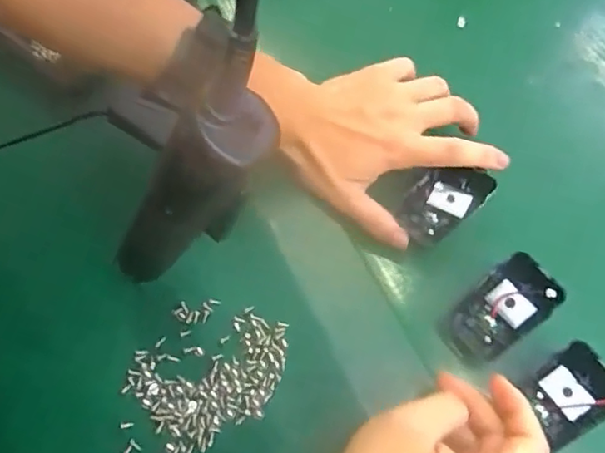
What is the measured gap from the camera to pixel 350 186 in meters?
0.42

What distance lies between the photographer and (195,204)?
0.914 ft

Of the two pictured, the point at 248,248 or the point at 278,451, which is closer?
the point at 278,451

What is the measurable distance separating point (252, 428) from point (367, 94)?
0.24 meters

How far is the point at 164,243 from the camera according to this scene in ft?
1.05

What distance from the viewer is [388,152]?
41.7cm

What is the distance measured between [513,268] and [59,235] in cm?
33.3

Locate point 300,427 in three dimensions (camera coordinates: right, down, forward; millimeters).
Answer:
(-1, 128, 373)

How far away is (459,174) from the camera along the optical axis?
420 millimetres

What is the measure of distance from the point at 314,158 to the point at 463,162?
104 millimetres

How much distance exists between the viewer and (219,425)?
0.38m

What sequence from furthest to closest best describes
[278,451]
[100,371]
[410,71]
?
[410,71] > [100,371] > [278,451]

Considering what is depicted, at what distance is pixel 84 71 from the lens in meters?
0.48

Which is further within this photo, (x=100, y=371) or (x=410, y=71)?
(x=410, y=71)

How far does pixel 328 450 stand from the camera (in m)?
0.36

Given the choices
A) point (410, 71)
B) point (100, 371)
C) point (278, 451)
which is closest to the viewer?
point (278, 451)

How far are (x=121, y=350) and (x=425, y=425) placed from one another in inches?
8.49

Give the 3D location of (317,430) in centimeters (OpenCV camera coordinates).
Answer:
(1.0, 12.9, 37.2)

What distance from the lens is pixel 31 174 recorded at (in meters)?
0.47

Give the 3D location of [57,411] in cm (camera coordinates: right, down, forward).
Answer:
(-16.5, 12.5, 39.4)

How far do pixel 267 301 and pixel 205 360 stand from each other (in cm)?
5.9

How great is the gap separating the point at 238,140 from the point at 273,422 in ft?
0.73
